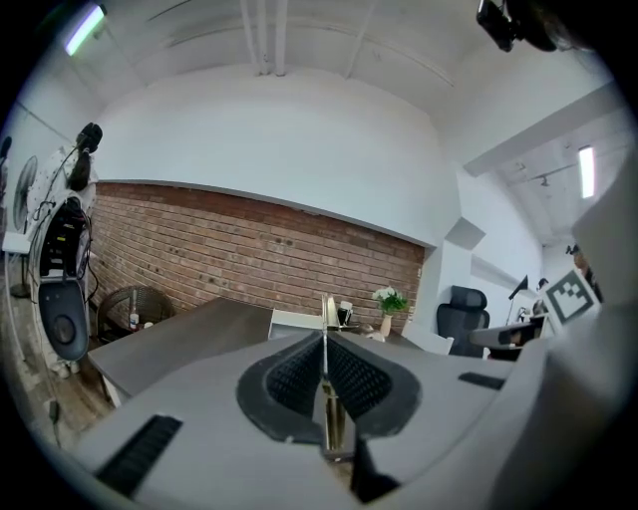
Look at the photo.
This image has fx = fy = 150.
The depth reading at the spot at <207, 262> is 856 millimetres.
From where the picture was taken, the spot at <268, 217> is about 939 millimetres away.
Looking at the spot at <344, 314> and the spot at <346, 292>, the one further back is the spot at <346, 292>.
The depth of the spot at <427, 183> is 1001 millimetres.
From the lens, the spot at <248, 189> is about 799 millimetres away.
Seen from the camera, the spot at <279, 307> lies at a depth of 911 millimetres.
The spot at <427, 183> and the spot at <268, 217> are 1244 millimetres apart.
